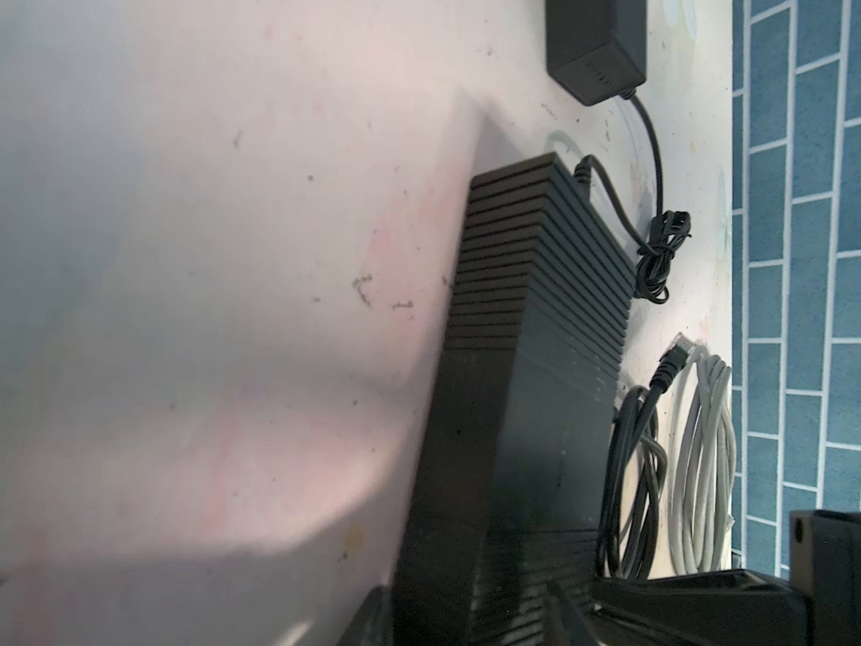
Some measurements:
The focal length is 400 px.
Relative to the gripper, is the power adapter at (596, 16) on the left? Nope.
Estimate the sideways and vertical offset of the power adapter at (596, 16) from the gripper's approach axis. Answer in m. 0.046 metres to the right, 0.128 metres up.
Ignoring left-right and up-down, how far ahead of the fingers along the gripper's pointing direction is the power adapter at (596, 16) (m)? 0.108 metres.
